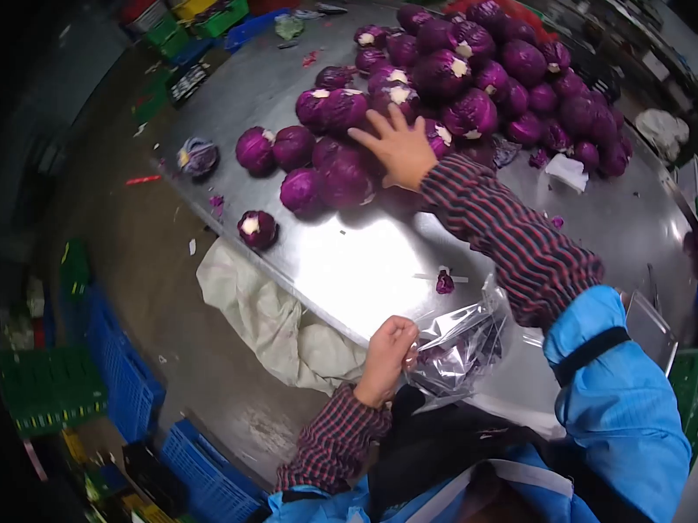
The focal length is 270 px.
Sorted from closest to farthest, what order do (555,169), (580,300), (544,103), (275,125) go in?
(580,300)
(544,103)
(555,169)
(275,125)

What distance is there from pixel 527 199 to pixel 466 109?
33.3 cm

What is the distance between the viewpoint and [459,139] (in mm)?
472

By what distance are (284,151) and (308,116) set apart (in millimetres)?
106

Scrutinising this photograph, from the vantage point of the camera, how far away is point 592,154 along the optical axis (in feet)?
1.49

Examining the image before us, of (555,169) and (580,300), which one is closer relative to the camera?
(580,300)

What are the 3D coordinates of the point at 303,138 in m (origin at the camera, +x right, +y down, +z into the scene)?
(-0.111, -0.283, 0.568)

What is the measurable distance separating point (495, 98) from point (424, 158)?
0.988 feet

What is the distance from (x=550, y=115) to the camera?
0.45 meters

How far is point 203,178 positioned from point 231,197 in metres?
0.15

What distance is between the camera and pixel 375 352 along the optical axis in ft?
1.14

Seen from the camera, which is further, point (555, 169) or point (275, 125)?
point (275, 125)

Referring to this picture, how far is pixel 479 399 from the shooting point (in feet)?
1.48

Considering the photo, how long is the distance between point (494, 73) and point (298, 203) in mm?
495

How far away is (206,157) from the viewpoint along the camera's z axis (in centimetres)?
64.0

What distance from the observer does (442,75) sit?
0.36 metres

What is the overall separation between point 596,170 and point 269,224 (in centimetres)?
89.5

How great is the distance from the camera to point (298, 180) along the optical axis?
0.53m

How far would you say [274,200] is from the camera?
26.09 inches

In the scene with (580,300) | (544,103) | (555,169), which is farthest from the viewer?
(555,169)

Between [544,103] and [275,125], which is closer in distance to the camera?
[544,103]

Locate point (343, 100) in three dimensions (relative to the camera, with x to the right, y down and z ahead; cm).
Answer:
(-1.8, -31.5, 46.0)

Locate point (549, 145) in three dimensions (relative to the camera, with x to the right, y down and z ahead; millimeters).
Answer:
(508, -312, 504)
